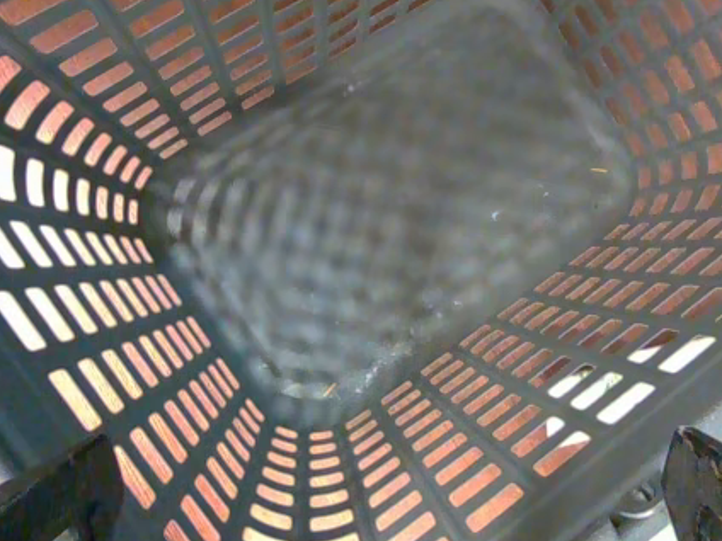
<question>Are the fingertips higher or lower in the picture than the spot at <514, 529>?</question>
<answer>Higher</answer>
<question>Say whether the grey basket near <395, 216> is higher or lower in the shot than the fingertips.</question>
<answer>Higher</answer>
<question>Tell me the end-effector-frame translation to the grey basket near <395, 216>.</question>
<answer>0.1 in left, 3.3 in down, 13.5 in forward</answer>
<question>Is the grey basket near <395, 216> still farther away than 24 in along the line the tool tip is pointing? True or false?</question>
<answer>False</answer>
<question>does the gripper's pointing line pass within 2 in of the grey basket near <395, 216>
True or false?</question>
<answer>False</answer>
